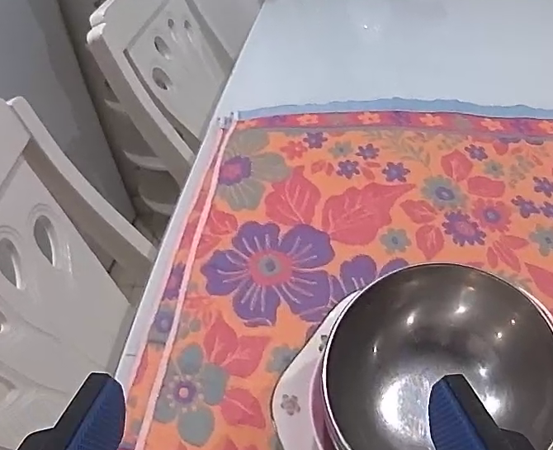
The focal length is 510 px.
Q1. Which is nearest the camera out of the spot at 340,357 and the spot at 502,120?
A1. spot at 340,357

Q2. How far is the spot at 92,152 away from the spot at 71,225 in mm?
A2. 916

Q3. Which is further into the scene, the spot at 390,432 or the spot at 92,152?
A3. spot at 92,152

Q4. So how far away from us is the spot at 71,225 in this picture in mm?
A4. 509

